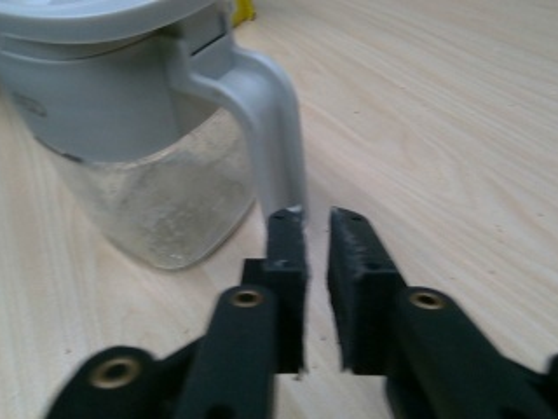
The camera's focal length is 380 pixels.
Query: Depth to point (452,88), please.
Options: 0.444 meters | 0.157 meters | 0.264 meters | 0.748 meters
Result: 0.264 meters
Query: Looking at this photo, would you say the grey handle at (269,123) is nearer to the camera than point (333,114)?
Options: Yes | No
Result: Yes
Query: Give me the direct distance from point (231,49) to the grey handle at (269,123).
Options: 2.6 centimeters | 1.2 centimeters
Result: 2.6 centimeters
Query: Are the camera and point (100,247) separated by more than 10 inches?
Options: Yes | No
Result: No
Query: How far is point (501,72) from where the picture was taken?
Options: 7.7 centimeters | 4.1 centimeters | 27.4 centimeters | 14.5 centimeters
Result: 27.4 centimeters
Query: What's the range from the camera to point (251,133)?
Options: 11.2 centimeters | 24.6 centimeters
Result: 11.2 centimeters
